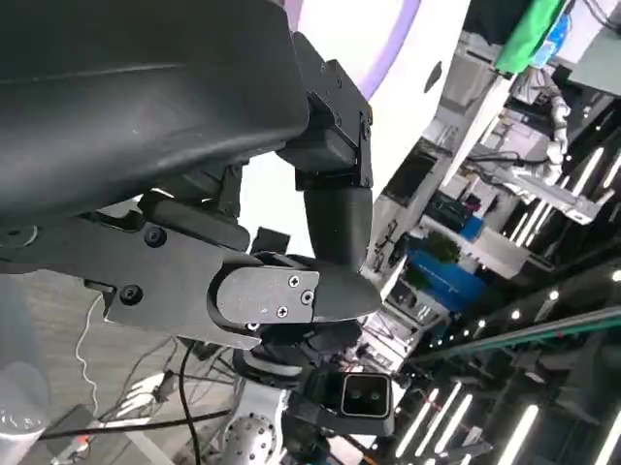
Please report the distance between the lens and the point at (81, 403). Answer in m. 1.607 m.
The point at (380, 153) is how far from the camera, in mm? 632 mm.
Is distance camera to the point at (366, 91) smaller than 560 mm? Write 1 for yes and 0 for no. 1
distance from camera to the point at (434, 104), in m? 0.762 m.
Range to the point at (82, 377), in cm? 151.9 cm.
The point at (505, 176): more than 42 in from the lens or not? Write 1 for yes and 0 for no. 1
